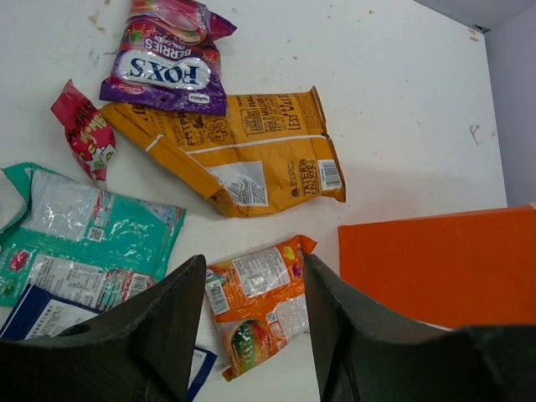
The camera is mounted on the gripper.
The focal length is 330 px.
Check the distance from my fingertips to the red packet at (84, 130). Reply in plain English.
Answer:
261 millimetres in a straight line.
Left or right of the gripper: the teal packet at (92, 239)? Reply in plain English.
Answer:
Going by the photo, left.
Euclidean distance, fingertips → the orange-green foil packet at (255, 306)? Reply in plain English.
Answer:
242 millimetres in a straight line.
Whether the yellow packet at (251, 151) is to the gripper's right.
Answer:
no
Determine whether the gripper is lined up with the purple packet at (167, 59) to a tolerance of 50 millimetres.
Answer:
no
How far ahead of your fingertips is the yellow packet at (251, 151), counting only the way the gripper faces? Reply in plain English.
Answer:
238 millimetres forward.
